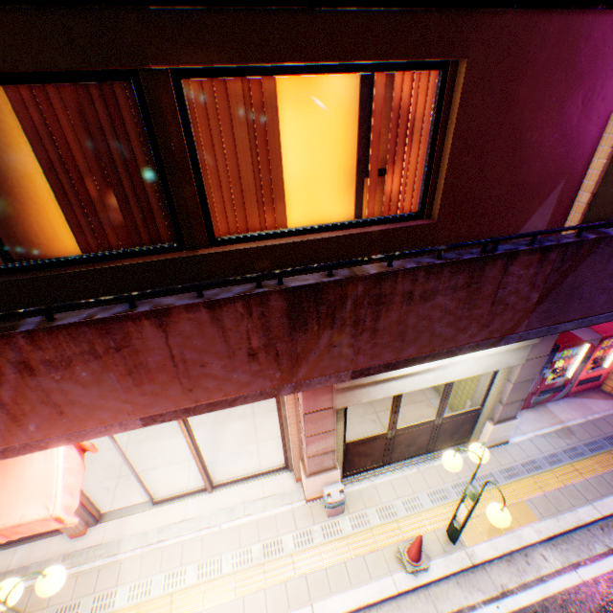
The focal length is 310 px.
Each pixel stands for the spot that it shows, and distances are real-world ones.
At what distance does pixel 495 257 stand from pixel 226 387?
2675mm

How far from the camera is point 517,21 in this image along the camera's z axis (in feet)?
9.78

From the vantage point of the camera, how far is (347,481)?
6.34m

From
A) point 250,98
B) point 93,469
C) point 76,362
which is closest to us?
point 76,362

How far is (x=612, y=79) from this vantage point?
352cm

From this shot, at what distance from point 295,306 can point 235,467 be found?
572 cm

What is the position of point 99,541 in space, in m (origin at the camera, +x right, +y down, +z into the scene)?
(-3.84, 4.35, 5.67)

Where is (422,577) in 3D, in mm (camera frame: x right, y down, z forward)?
(1916, 4455, 5047)

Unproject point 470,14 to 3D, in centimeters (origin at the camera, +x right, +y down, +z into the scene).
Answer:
(153, -272, 286)

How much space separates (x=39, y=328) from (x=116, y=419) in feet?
3.34

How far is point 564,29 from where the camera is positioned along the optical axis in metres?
3.12

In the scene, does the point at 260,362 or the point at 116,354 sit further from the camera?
the point at 260,362

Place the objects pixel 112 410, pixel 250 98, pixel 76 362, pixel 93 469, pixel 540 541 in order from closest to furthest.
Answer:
1. pixel 76 362
2. pixel 112 410
3. pixel 250 98
4. pixel 540 541
5. pixel 93 469

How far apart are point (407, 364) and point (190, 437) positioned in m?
4.03

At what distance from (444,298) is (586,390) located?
8.13 meters

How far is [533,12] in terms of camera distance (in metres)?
2.97

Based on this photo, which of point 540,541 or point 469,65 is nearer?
point 469,65

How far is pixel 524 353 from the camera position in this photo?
5246mm

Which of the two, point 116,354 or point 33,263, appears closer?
point 116,354

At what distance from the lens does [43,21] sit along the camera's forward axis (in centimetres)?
223

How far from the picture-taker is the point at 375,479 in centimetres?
639

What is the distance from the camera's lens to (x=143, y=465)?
270 inches

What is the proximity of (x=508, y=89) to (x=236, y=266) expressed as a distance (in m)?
3.54
